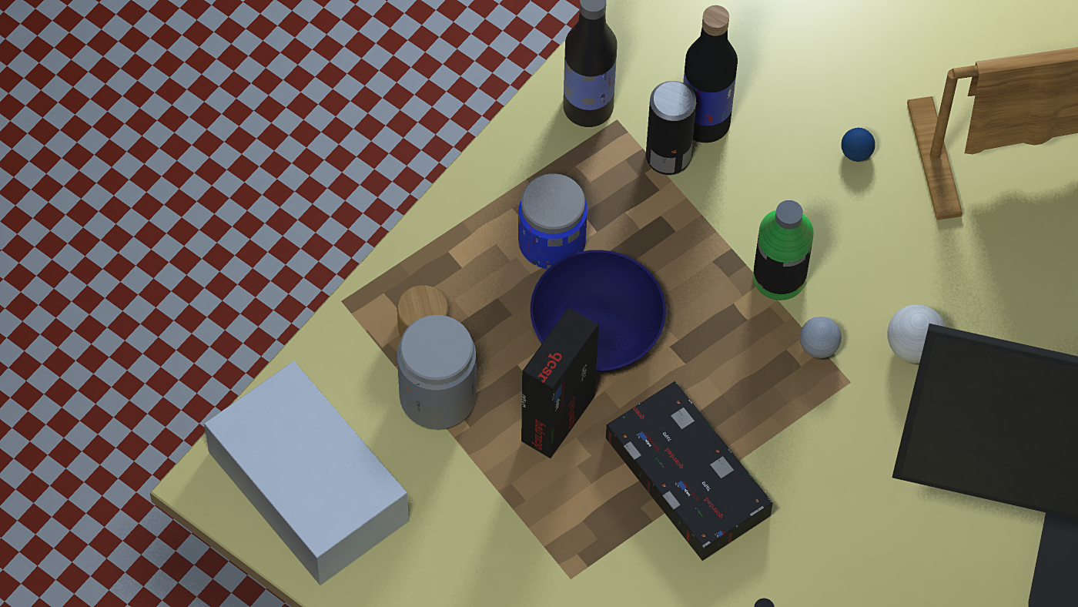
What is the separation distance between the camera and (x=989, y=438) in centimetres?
362.5

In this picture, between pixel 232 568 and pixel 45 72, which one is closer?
pixel 232 568

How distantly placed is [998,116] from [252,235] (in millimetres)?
1233

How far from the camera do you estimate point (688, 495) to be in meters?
3.84

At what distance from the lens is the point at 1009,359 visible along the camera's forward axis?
11.357ft

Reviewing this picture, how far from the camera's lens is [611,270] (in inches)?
156.94

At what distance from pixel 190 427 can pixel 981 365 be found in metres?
1.49

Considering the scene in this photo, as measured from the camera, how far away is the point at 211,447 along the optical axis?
3.87 meters

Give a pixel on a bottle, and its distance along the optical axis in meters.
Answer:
(711, 75), 3.961 meters

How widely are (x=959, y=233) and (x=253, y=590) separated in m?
1.10

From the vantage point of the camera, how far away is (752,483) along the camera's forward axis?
12.624 feet

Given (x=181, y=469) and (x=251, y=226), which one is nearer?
(x=181, y=469)

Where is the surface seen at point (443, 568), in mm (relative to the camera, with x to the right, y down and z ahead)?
(-105, 293, 3837)

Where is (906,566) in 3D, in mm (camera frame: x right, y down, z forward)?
(407, 291, 3844)

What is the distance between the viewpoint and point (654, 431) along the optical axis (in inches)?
152.58

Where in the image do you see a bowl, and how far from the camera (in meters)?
[604,302], 3.987 meters

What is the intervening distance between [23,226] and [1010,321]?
1.50 m

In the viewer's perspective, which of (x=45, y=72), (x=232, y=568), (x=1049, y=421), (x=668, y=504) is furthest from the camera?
(x=45, y=72)

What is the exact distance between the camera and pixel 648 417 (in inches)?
152.89
